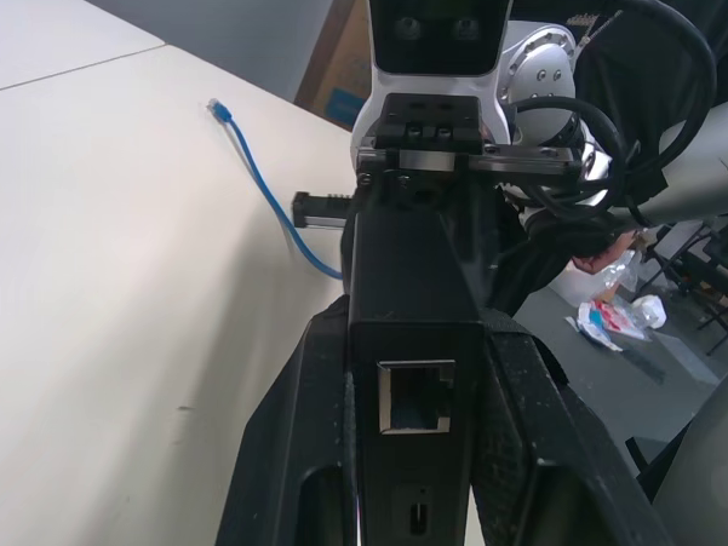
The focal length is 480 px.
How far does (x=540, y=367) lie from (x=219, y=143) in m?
0.46

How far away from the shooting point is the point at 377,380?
0.07 m

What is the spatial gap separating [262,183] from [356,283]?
0.36 meters

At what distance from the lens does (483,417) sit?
7.0 centimetres

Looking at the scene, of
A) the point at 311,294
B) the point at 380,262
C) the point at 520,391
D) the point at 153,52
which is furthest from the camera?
the point at 153,52

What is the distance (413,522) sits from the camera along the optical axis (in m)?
0.08

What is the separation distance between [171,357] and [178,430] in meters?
0.04

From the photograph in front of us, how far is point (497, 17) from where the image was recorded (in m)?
0.15

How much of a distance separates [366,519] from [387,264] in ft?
0.15

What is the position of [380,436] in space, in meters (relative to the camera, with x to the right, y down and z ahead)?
(0.003, 0.026, 0.075)

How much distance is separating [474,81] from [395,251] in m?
0.10

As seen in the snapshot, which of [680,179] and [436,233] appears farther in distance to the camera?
[680,179]

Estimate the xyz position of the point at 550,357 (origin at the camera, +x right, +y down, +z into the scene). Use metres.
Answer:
(0.031, 0.014, 0.079)

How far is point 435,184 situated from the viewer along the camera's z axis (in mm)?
157

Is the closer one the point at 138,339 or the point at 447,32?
the point at 447,32

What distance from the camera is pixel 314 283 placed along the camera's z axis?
0.36 metres

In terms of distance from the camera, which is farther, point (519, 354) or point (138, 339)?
point (138, 339)

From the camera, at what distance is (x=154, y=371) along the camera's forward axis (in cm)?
23.9

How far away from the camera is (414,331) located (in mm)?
70

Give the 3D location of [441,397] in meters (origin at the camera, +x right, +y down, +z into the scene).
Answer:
(0.012, 0.019, 0.072)

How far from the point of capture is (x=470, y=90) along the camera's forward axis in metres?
0.17

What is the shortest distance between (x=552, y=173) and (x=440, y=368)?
0.11 metres

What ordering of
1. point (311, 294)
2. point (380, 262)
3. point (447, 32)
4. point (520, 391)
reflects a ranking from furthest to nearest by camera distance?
point (311, 294) > point (447, 32) > point (380, 262) > point (520, 391)
